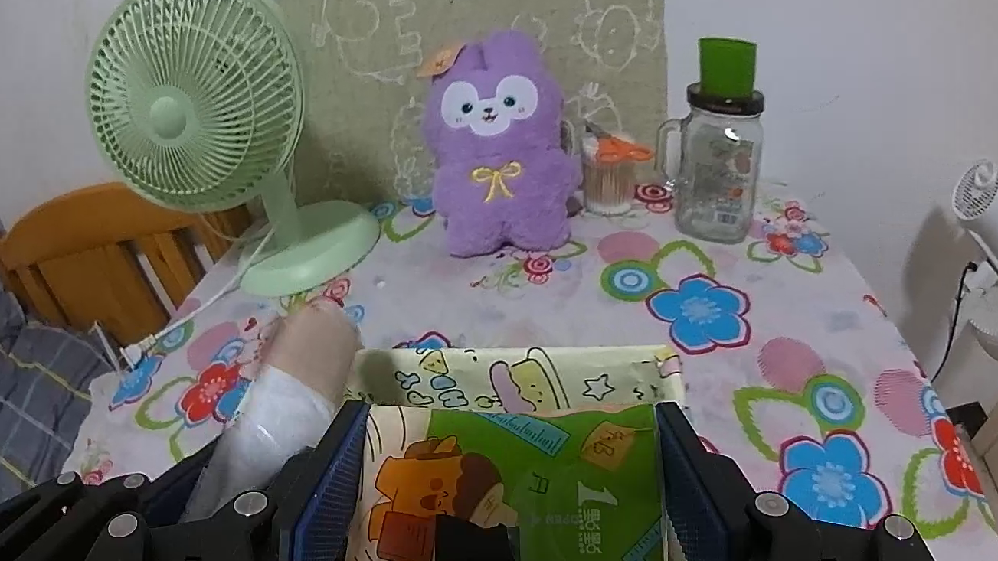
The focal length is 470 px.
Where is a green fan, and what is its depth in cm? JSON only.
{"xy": [193, 83], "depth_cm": 27.2}
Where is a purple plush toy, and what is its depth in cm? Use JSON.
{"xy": [504, 179], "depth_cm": 41.0}
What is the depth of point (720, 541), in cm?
6.7
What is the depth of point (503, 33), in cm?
43.7
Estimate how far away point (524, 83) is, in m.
0.416
